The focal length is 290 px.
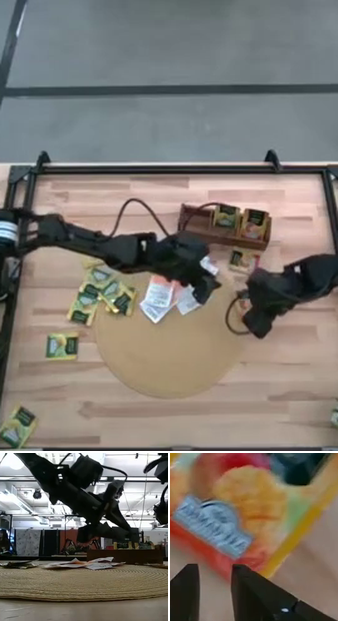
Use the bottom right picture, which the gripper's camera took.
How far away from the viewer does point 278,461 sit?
112mm

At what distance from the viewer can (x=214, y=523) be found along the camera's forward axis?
0.116 meters

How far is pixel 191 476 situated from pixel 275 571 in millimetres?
52

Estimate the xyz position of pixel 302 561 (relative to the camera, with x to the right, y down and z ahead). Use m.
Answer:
(0.019, 0.010, 0.125)

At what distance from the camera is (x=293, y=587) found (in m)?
0.128

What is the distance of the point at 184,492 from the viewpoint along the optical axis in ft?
0.374

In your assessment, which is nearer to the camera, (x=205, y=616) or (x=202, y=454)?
(x=202, y=454)

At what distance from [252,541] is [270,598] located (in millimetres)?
41

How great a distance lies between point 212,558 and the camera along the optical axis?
0.395 ft

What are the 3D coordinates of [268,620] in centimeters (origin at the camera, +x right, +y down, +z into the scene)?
(0.3, 2.1, 7.5)

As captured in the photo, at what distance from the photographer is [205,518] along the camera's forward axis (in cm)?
11.6

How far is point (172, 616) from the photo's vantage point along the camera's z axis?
0.213ft

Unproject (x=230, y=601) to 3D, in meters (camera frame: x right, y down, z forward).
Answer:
(-0.011, 0.029, 0.130)

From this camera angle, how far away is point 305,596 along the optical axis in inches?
5.04

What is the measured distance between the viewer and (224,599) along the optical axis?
0.428 feet

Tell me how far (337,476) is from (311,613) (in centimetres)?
6.1

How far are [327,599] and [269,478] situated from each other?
55mm

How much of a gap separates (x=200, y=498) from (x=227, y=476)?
0.013 m

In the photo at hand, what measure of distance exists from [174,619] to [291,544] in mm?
68
